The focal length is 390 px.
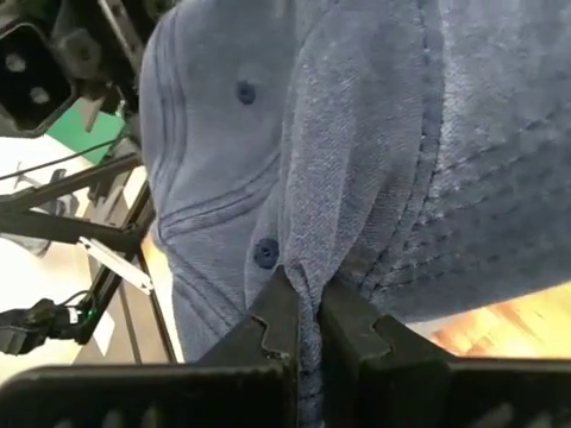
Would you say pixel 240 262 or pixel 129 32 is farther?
pixel 129 32

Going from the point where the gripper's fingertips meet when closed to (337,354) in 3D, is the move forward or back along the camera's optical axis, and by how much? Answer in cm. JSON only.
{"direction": "back", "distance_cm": 3.9}

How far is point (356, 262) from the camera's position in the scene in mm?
111

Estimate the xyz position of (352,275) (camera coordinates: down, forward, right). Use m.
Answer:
(0.018, 0.111, 0.019)

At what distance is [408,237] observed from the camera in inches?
4.55

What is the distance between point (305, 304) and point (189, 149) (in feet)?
0.295

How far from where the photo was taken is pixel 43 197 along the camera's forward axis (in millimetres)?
578

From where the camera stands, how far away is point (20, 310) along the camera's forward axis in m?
0.711

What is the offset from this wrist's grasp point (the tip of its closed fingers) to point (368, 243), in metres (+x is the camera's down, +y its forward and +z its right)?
(-0.010, 0.002, 0.017)

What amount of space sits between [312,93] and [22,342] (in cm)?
81.0

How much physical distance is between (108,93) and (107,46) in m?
0.028

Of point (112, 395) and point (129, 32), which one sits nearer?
point (112, 395)

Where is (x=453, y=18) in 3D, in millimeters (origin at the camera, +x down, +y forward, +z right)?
(-65, 130, 56)

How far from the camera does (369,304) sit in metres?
0.079

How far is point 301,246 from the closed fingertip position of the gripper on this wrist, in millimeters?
19

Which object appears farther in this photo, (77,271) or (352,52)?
(77,271)

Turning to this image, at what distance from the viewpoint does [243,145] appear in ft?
0.455

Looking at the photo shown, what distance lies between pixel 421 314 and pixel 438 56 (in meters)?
0.082

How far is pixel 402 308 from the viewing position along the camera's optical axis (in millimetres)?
119

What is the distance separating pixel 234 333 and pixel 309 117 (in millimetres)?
63

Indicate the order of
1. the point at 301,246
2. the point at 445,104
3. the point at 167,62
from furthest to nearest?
the point at 167,62 → the point at 445,104 → the point at 301,246

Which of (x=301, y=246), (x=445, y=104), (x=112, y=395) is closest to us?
(x=112, y=395)

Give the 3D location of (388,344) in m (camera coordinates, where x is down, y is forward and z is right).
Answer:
(0.021, 0.063, 0.017)

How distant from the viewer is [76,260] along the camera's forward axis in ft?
9.836

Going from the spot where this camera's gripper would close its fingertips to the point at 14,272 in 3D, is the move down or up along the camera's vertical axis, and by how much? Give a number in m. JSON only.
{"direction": "down", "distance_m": 0.398}

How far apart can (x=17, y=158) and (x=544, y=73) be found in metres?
3.286

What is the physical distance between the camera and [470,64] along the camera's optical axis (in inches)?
4.98
